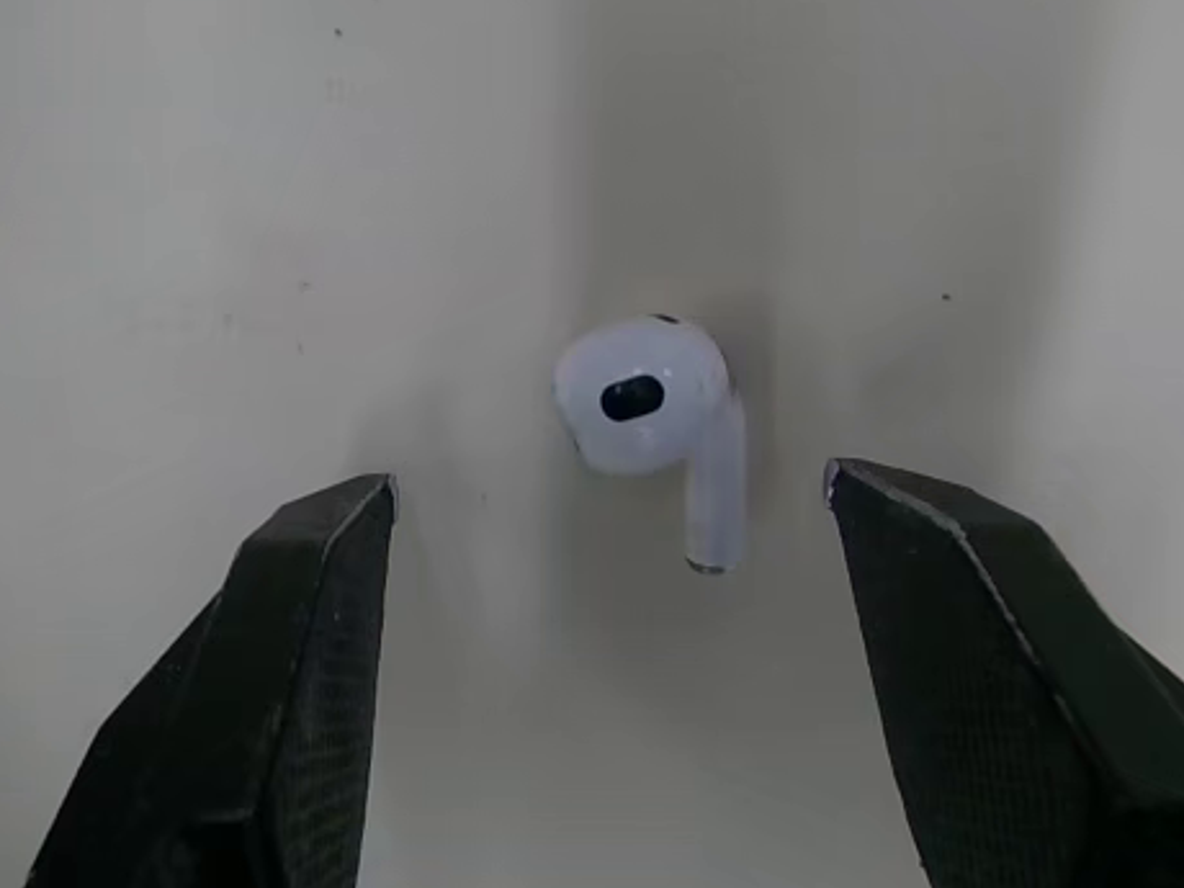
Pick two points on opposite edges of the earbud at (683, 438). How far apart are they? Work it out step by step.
True span ≈ 1.4 cm
Edge pixels: (616, 472), (743, 409)
Apparent span = √((743 − 616)² + (472 − 409)²) = 142 px
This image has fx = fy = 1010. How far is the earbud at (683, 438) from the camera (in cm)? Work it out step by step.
Distance = focal length × true span ÷ apparent span = 1010 × 1.4 ÷ 142 = 10.0 cm
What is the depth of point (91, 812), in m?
0.061
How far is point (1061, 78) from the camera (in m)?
0.093
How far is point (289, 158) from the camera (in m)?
0.099
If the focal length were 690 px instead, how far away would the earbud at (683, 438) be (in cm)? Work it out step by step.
Distance = focal length × true span ÷ apparent span = 690 × 1.4 ÷ 142 = 6.8 cm
